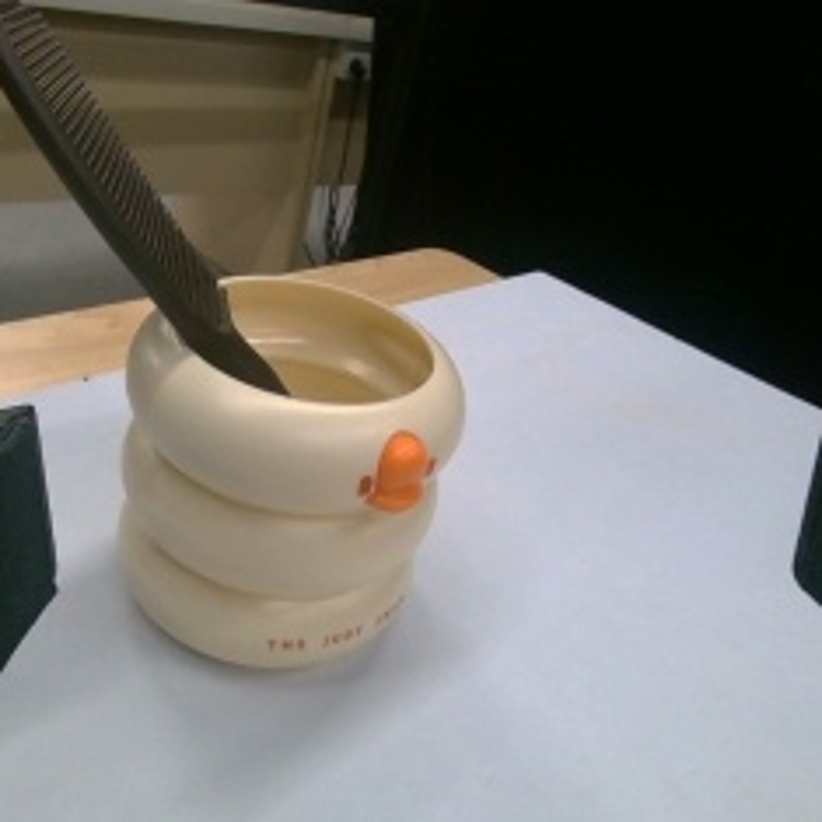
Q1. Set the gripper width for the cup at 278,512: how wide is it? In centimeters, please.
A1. 9.4 centimeters

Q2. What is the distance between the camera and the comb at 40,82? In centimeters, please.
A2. 17.2 centimeters

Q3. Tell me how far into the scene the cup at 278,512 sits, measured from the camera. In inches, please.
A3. 8.2 inches

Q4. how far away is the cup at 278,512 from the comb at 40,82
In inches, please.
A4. 4.7 inches

